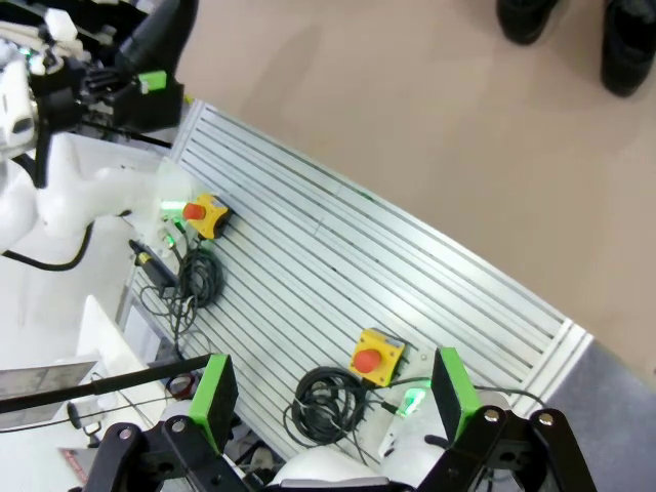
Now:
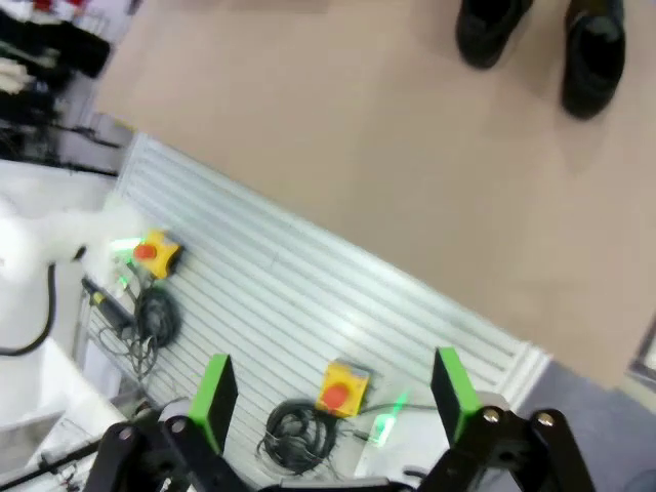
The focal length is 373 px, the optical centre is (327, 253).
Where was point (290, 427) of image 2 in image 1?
[319, 395]
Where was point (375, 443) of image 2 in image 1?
[402, 417]
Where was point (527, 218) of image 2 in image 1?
[567, 188]
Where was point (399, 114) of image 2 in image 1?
[446, 83]
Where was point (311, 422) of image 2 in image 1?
[340, 392]
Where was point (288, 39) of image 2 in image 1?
[343, 13]
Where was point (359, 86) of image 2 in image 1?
[409, 56]
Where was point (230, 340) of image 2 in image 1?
[268, 304]
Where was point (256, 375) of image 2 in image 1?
[291, 340]
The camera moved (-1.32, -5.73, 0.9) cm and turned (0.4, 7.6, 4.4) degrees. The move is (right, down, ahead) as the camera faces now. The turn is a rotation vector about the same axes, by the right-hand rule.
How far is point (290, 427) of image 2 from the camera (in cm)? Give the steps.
Same point in image 1: (319, 395)
Lens distortion: too large to triangulate
Estimated depth ≈ 67.9 cm
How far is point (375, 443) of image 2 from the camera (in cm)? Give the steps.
Same point in image 1: (402, 417)
Lens distortion: too large to triangulate
Estimated depth ≈ 57.4 cm
